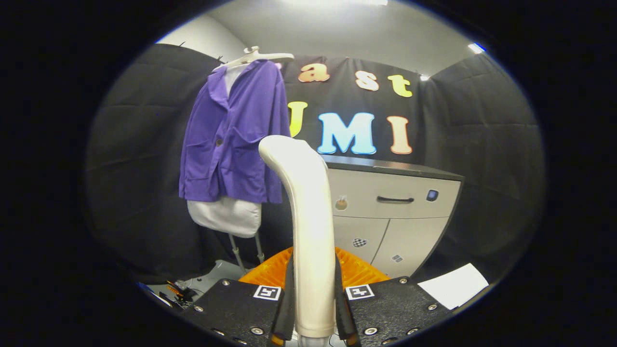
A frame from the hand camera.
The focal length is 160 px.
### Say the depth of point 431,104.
74.9 centimetres

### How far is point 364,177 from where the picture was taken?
38.7 centimetres

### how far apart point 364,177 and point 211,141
48.2 centimetres

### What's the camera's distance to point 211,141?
42.5 centimetres

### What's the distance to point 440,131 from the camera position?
72.5 centimetres

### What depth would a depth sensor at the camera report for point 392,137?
88.2 centimetres

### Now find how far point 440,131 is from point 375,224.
87.3 centimetres

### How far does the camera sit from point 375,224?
41.4 centimetres

